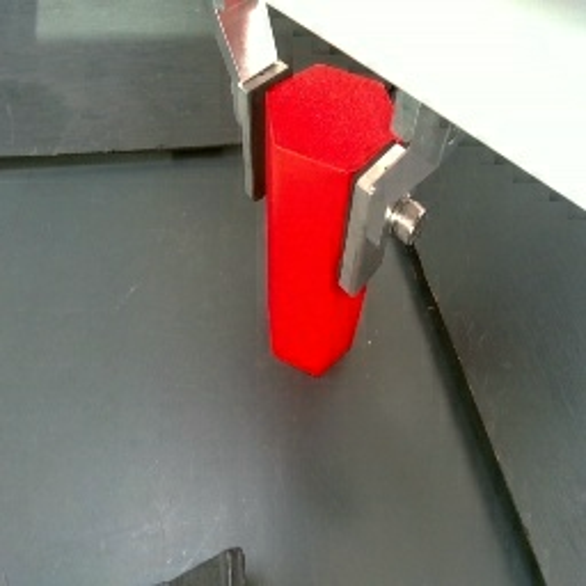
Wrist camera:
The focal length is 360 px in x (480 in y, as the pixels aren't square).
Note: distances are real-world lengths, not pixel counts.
The vector from the spot at (497, 552) to the spot at (282, 500) has a length of 0.096 m.
The distance between the lens and the spot at (115, 365) is 0.187 m.
The distance from the camera to the spot at (497, 552) is 0.157 m.
Relative to the camera, the spot at (282, 500) sits at a depth of 0.162 m.
Of the spot at (452, 99) and the spot at (296, 548), nearest the camera position is the spot at (452, 99).
The spot at (536, 456) sits 0.155 m from the camera.
